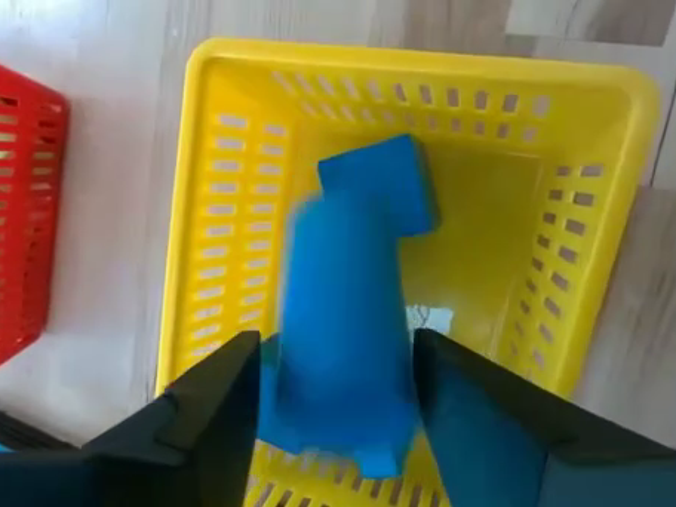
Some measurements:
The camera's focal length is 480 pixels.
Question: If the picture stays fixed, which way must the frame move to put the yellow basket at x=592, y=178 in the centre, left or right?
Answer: right

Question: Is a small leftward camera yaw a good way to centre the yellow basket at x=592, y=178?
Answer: no

